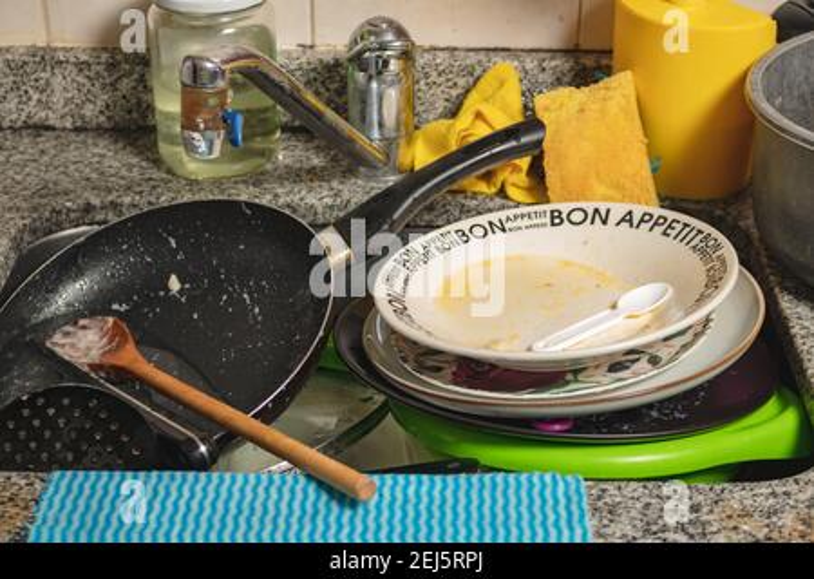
Compare the depth of the blue cleaning cloth seen at (306,511) and the white plastic spoon seen at (608,317). Which is farther?
A: the blue cleaning cloth
B: the white plastic spoon
Answer: B
Where along the depth axis is the dirty plate seen at (624,397), counting from the camera?
A: 0.78 m
B: 1.18 m
C: 1.80 m
D: 2.73 m
Answer: B
How far from the camera would you say the wooden spoon seen at (129,357) is?
A: 1.26 m
B: 0.64 m
C: 0.46 m
D: 0.90 m
Answer: A
Looking at this photo, what's the depth of the white ceramic bowl?
A: 1.32 m
B: 0.85 m
Answer: A
Depth-wise, which is further back, point (87,357) or point (62,15)?
A: point (87,357)
B: point (62,15)
Answer: B
Say the depth of the yellow cloth seen at (476,125).
A: 2.57 m
B: 1.45 m
Answer: B
Tell me the distance between the camera and point (94,248).
A: 2.03 m
B: 1.37 m
Answer: B
The yellow cloth seen at (476,125) is how far from the wooden spoon seen at (129,357)?
A: 2.26 m
B: 0.34 m
C: 0.63 m
D: 1.20 m
Answer: B
